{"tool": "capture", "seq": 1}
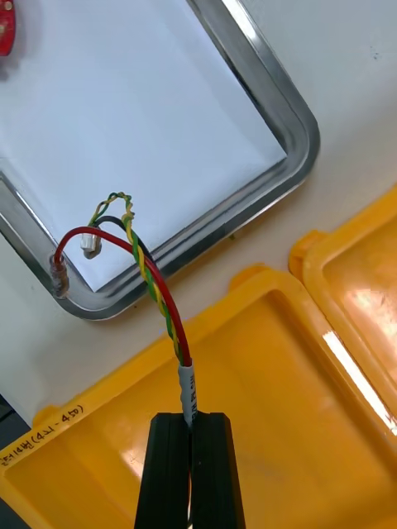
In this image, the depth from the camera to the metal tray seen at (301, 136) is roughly 255mm.
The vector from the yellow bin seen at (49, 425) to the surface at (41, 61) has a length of 300mm.
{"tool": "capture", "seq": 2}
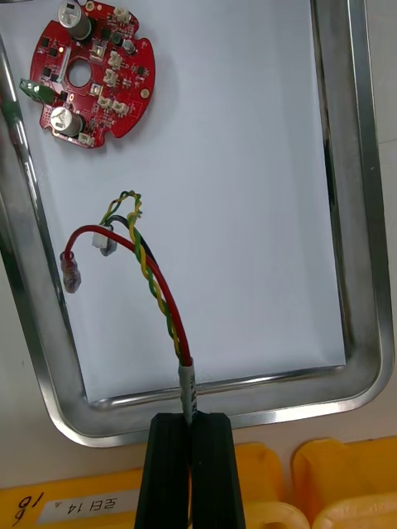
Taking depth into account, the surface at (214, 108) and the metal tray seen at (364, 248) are 143mm apart.
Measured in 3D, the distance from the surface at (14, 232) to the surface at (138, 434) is 173mm.
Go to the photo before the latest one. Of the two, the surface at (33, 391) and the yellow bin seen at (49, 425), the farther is the surface at (33, 391).
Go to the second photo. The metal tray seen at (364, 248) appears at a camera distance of 220mm.
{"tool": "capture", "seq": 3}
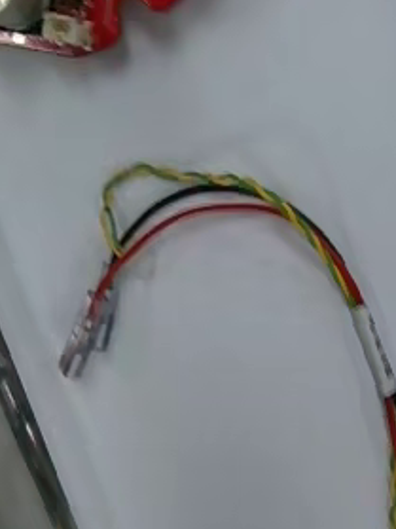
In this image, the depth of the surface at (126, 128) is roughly 186mm.
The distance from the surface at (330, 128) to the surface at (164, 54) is 43mm.
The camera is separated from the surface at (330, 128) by 179mm.
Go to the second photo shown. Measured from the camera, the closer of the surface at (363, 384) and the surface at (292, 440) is the surface at (363, 384).
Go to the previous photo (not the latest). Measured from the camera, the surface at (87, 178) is 240mm away.
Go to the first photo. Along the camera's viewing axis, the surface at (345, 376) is 248mm out.
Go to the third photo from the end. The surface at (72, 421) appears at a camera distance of 257mm.
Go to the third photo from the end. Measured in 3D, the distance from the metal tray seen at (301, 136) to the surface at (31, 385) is 342mm.
